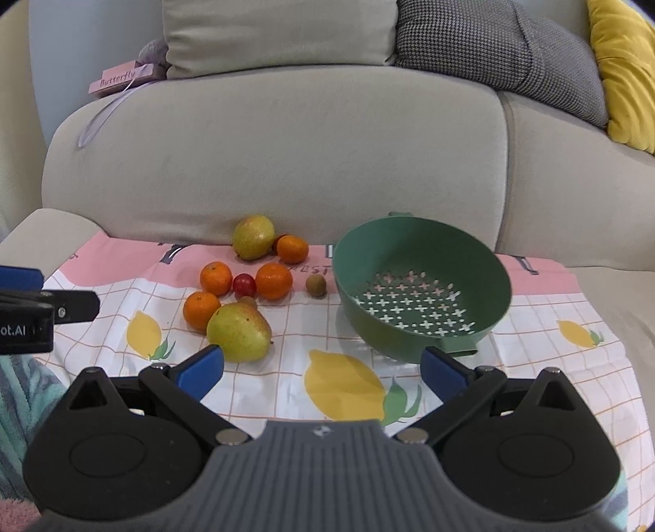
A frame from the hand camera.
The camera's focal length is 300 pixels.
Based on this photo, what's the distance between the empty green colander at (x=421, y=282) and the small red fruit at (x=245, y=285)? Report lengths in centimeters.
Around 22.1 centimeters.
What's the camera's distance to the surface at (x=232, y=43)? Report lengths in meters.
About 0.359 meters.
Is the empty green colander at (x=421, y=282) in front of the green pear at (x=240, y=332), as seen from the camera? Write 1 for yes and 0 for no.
0
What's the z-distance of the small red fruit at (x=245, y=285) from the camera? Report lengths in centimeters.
Close to 36.2 centimeters.
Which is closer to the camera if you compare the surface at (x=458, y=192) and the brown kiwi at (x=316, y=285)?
The brown kiwi at (x=316, y=285) is closer to the camera.
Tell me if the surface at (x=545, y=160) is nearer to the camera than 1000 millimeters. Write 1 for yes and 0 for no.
1
